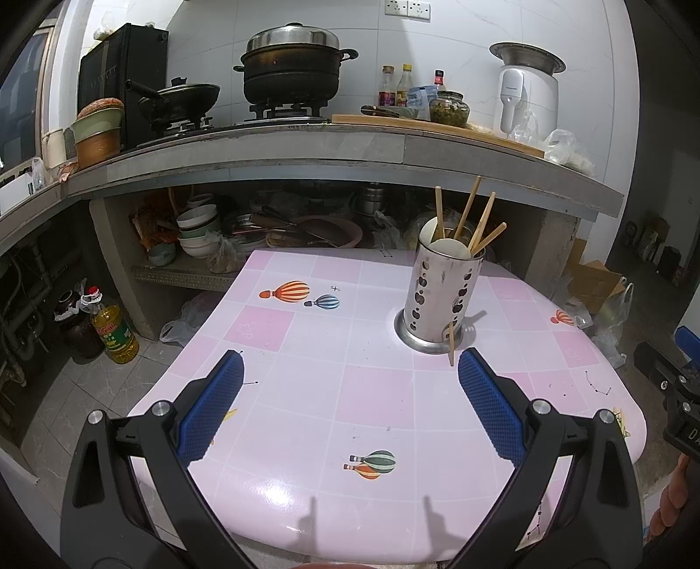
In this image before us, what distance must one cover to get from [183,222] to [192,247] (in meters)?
0.093

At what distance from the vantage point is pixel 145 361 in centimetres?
86.3

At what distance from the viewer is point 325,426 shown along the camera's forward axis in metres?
0.293

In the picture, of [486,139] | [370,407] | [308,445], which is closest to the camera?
[308,445]

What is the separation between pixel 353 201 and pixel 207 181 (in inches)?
22.84

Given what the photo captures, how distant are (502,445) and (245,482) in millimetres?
282

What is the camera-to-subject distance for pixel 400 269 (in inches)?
23.46

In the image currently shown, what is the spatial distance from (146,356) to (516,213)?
150.2 centimetres

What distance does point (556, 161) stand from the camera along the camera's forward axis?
0.522 meters

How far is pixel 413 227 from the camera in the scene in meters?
0.725

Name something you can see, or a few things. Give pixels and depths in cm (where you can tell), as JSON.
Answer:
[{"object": "large pot", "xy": [291, 70], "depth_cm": 51.0}, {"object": "pale spoon", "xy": [451, 250], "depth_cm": 32.7}, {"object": "oil bottle", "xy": [112, 328]}, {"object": "pink tiled table", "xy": [333, 394], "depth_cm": 33.6}, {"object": "stone counter", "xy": [306, 145], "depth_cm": 46.0}, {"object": "perforated metal utensil holder", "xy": [442, 298], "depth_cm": 36.1}]

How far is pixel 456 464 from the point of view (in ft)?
0.810

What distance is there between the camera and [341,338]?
428 millimetres

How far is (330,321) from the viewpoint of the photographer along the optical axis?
460 mm

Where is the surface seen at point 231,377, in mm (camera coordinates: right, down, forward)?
(-49, 40, 96)

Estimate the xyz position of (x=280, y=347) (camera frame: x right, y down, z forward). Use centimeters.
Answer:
(-11.1, 10.7, 40.1)

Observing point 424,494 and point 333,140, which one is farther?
point 333,140
